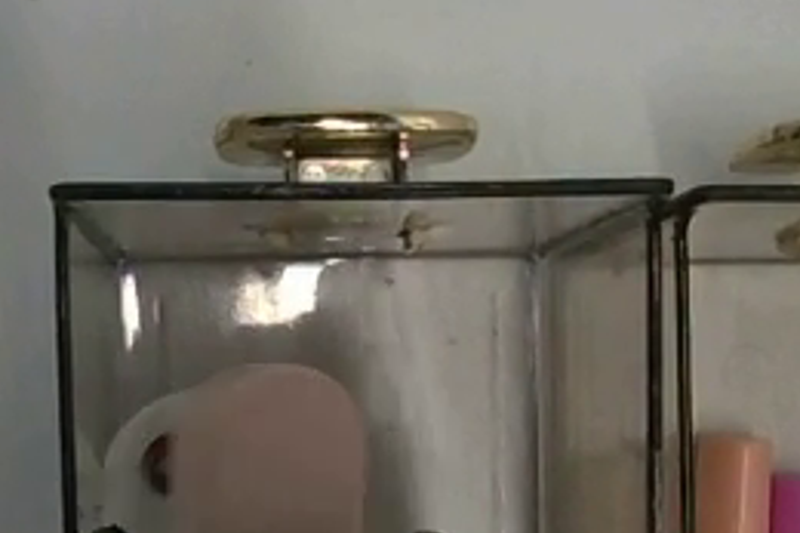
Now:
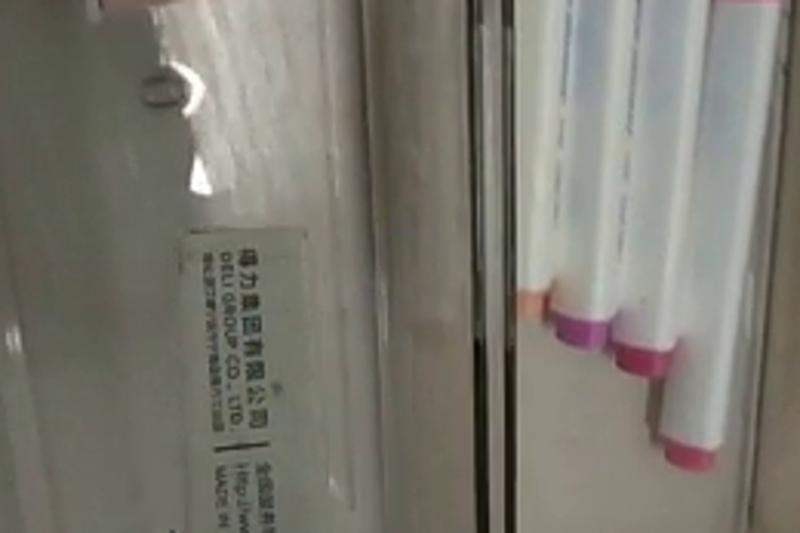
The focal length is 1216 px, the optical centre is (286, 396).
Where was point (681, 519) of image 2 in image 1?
out of view
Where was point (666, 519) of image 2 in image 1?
out of view
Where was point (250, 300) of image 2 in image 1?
out of view
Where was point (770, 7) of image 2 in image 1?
out of view
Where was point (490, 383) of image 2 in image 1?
out of view
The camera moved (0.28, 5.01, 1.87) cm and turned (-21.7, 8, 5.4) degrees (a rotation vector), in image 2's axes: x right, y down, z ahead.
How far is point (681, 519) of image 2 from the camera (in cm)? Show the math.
Same point in image 1: out of view, so can't triangulate
Depth by eye ~ 26.3 cm
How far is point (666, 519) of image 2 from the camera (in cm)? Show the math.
Same point in image 1: out of view, so can't triangulate
Depth by eye ~ 26.3 cm
